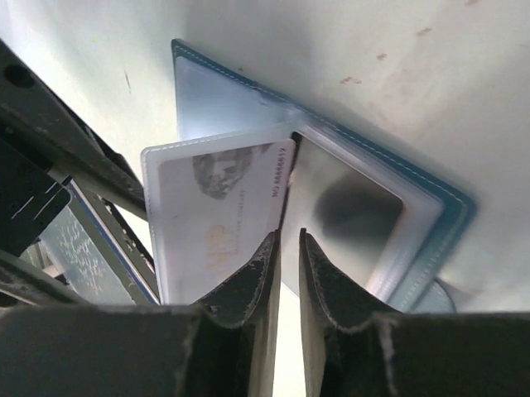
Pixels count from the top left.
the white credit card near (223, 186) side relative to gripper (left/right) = left
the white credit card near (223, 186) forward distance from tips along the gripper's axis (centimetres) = 0.6
